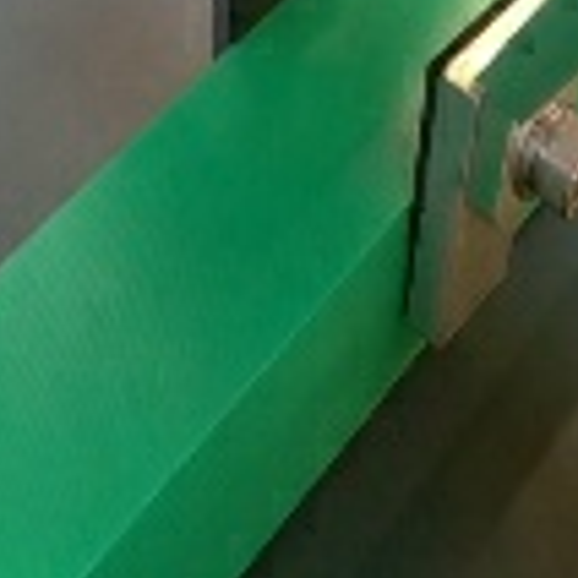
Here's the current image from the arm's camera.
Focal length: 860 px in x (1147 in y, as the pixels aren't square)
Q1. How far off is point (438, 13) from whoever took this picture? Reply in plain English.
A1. Point (438, 13) appears at a camera distance of 136 mm.

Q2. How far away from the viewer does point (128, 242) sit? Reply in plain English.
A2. The distance between the camera and point (128, 242) comes out to 119 mm.

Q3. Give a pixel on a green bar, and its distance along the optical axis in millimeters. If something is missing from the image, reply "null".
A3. (166, 373), 109 mm

